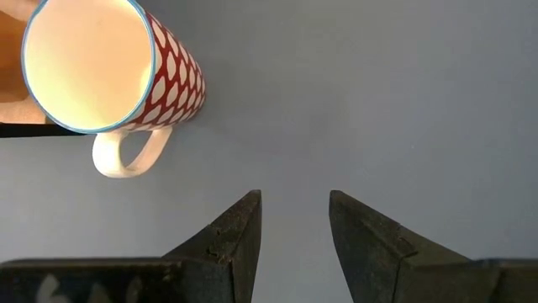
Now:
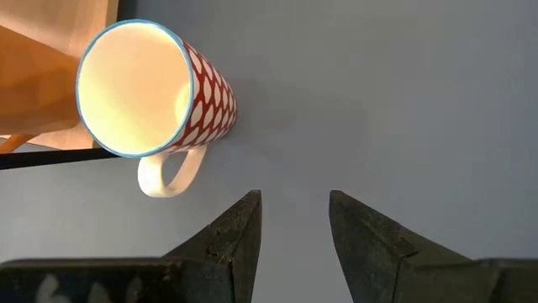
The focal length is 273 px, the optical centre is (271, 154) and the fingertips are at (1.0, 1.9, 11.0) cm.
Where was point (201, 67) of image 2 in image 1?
[166, 41]
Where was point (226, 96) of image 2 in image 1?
[193, 75]
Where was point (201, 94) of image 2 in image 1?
[164, 69]
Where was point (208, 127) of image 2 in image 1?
[172, 106]
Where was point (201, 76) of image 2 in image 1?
[164, 50]
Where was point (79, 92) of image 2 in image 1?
[25, 60]
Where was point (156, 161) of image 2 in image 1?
[114, 138]
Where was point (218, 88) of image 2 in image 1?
[185, 66]
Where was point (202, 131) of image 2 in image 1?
[165, 110]
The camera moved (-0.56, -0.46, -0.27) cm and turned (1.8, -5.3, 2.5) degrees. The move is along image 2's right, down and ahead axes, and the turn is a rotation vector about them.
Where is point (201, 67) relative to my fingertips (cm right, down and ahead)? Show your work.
In image 1: (166, 41)
Lens distortion: small, but the shift is too small to rely on once the turn is undone
Depth by eye ≈ 15.7 cm
Right of the camera = (x − centre x) × depth / focal length = (201 − 271) × 15.7 / 273 = -4.0 cm
Down from the camera = (y − centre y) × depth / focal length = (67 − 154) × 15.7 / 273 = -5.0 cm
Offset = (right, down, depth) − fingertips = (-4.0, -5.0, 15.7) − (1.0, 1.9, 11.0) = (-5.0, -6.9, 4.7) cm
Between the fingers? no
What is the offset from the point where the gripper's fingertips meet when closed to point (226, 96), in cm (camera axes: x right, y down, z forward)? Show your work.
In image 1: (193, 75)
Lens distortion: small
Corrected for the turn = (193, 75) rotated by (-1.8, 5.3, -2.5) degrees = (217, 89)
Parallax in x = 217 − 226 = -9 px, too small to triangulate
Depth by eye ≈ 20.5 cm
Right of the camera = (x − centre x) × depth / focal length = (226 − 271) × 20.5 / 273 = -3.4 cm
Down from the camera = (y − centre y) × depth / focal length = (96 − 154) × 20.5 / 273 = -4.4 cm
Offset = (right, down, depth) − fingertips = (-3.4, -4.4, 20.5) − (1.0, 1.9, 11.0) = (-4.4, -6.3, 9.5) cm
Between the fingers? no
